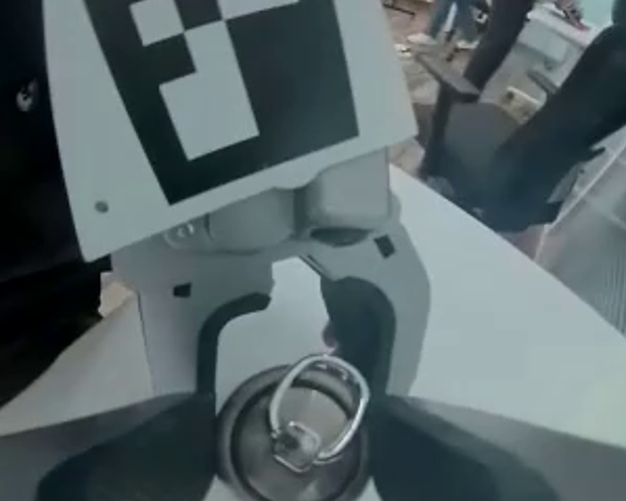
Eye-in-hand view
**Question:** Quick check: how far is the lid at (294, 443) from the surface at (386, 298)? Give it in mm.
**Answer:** 65 mm

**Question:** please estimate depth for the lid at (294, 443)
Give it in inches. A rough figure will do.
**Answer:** 4 in

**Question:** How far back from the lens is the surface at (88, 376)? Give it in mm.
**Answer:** 206 mm

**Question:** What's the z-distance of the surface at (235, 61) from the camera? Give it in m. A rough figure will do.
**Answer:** 0.06 m

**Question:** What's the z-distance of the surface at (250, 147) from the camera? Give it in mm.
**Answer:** 67 mm

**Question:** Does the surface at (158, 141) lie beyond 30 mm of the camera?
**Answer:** Yes

